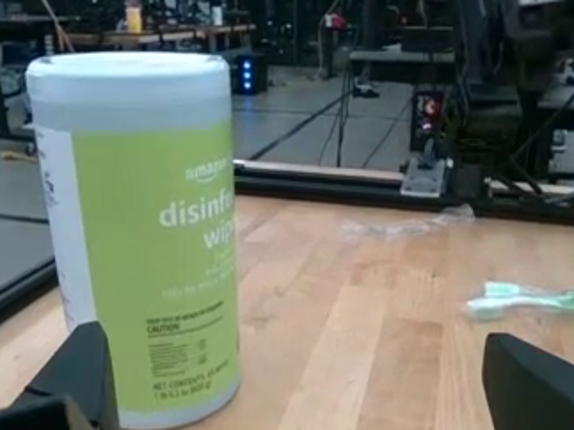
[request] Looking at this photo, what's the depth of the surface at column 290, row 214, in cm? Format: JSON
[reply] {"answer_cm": 72.3}
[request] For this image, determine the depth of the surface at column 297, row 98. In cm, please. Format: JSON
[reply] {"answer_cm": 513.4}
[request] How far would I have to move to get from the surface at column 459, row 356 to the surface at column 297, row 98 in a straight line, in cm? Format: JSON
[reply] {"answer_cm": 484.5}
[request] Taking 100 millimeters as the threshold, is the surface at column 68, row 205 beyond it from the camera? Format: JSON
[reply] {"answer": true}
